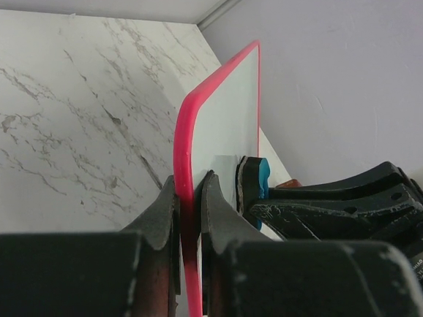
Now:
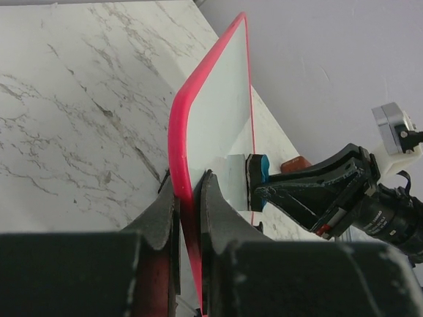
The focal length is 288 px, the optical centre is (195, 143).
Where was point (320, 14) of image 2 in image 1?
[315, 46]
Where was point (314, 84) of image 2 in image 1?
[308, 111]
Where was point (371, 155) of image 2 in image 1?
moved
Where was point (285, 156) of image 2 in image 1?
[279, 179]
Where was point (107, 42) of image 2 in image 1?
[118, 55]
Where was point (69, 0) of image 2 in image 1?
[85, 12]
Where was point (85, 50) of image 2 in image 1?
[98, 60]
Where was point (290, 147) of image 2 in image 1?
[283, 171]
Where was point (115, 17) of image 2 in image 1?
[127, 32]
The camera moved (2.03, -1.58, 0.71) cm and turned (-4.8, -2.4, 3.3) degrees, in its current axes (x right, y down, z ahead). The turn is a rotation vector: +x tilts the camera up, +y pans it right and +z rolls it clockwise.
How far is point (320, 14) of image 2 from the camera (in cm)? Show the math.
In image 1: (315, 46)
Lens distortion: small
Without the rotation = (315, 46) rotated by (4.8, 2.4, -3.3) degrees = (327, 9)
Parallax in x = 327 - 320 = 7 px, too small to triangulate
Estimated depth ≈ 69.6 cm
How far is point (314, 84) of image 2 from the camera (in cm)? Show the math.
In image 1: (308, 111)
Lens distortion: small
Without the rotation = (308, 111) rotated by (4.8, 2.4, -3.3) degrees = (321, 78)
Parallax in x = 321 - 314 = 7 px, too small to triangulate
Estimated depth ≈ 77.4 cm
